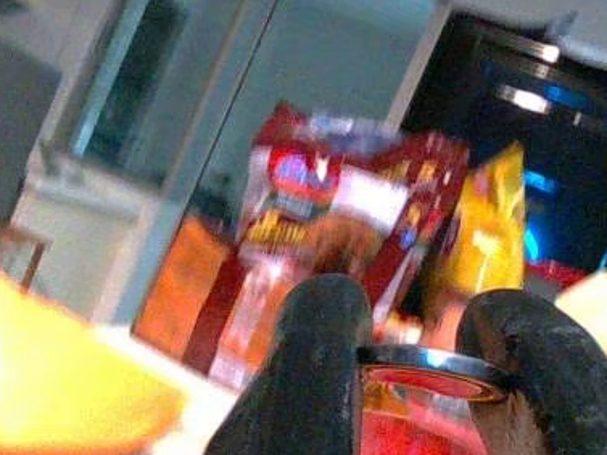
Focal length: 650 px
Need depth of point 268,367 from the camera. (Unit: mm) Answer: Approximately 75 mm
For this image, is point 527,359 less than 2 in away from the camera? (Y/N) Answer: N
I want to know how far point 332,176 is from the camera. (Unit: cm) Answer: Approximately 57.9 cm
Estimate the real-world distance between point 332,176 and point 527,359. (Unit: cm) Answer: Approximately 50.9 cm
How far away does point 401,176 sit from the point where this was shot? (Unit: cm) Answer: Approximately 56.8 cm
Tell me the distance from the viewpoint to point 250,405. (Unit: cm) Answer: Approximately 6.9 cm
